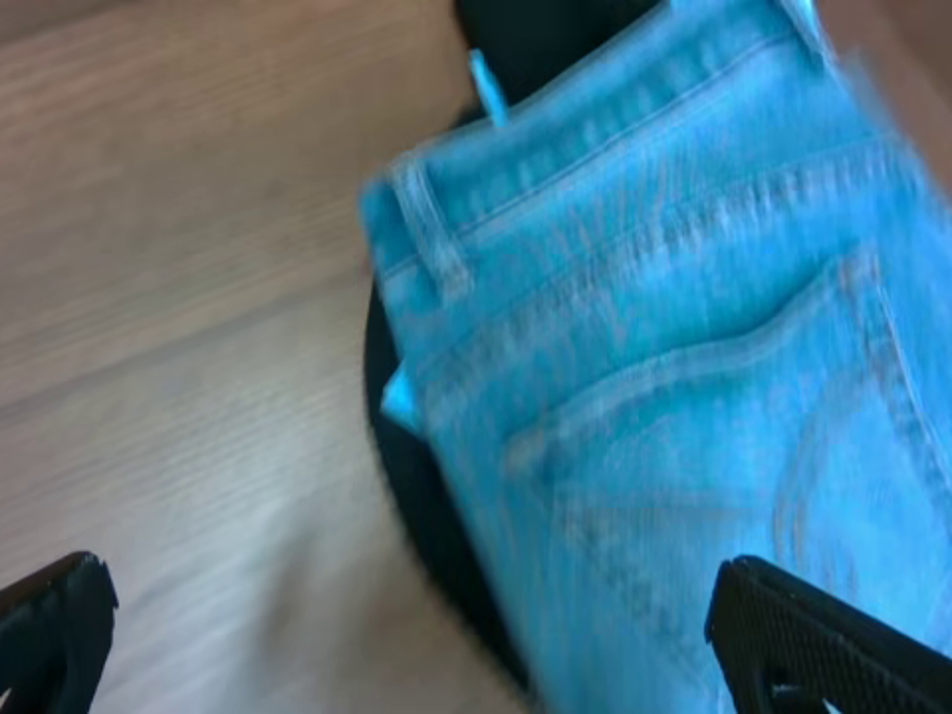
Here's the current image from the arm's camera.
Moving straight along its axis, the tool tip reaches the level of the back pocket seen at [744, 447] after 11.1 cm.
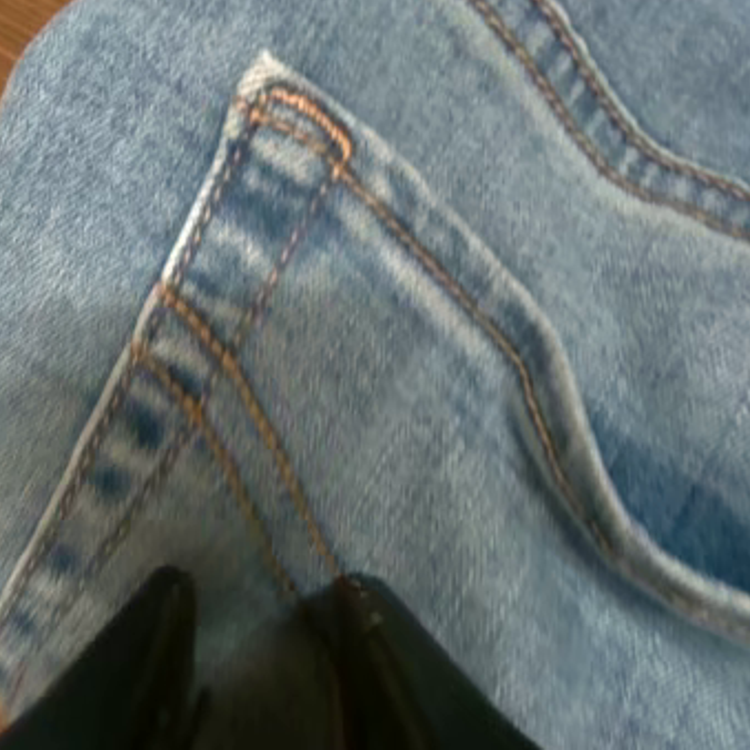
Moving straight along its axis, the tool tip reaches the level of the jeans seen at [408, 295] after 5.2 cm.
